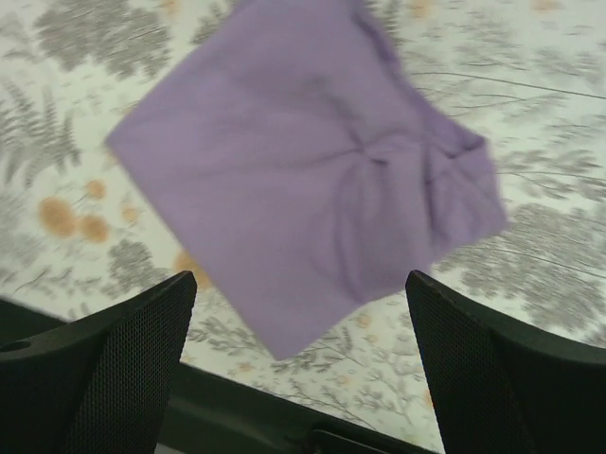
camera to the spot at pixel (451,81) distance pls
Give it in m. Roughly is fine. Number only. 0.26
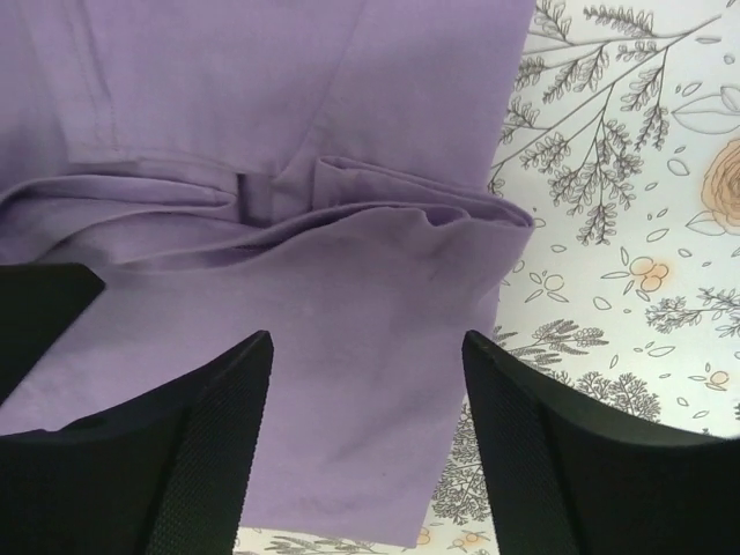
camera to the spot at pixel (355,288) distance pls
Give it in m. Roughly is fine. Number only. 0.19
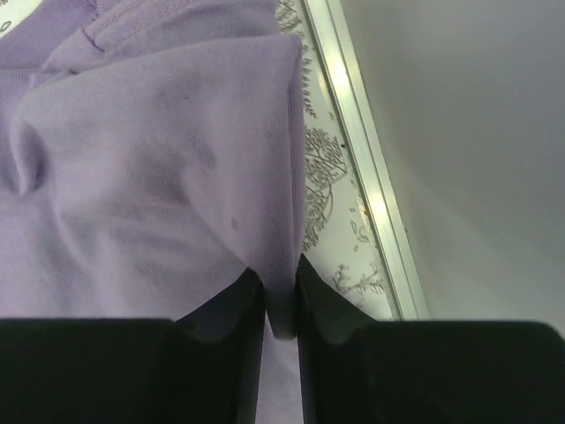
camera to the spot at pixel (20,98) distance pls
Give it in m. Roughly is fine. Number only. 0.14
